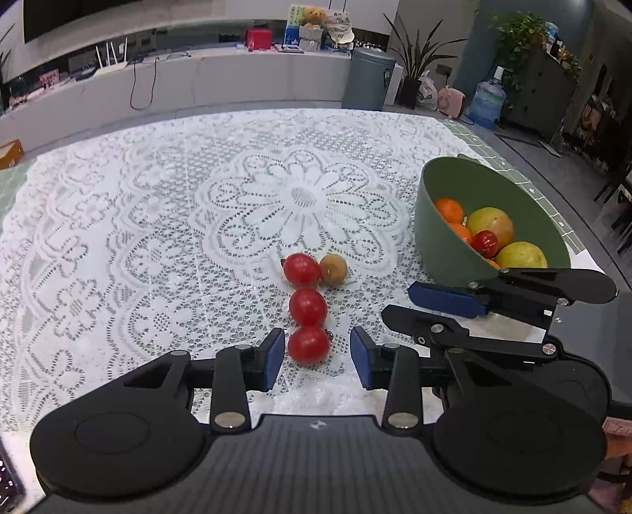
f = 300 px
Between the surface at x=229, y=18 and the surface at x=360, y=35, the lens is nearest to the surface at x=229, y=18.
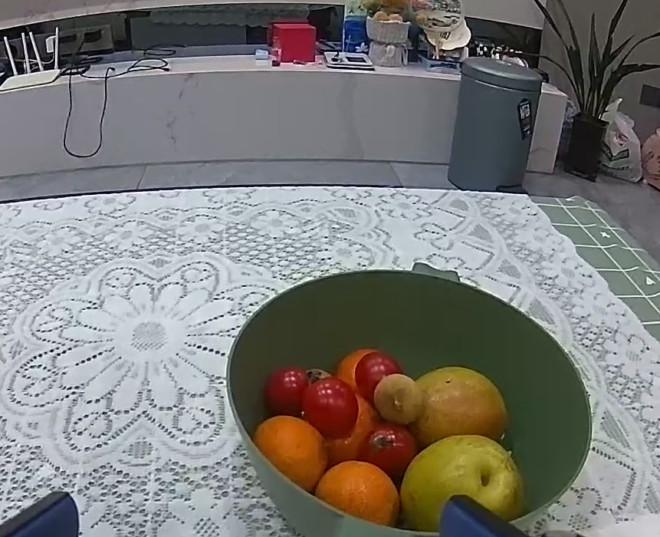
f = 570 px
Between the surface at x=180, y=228 and the surface at x=525, y=341, the lens is nearest to the surface at x=525, y=341.
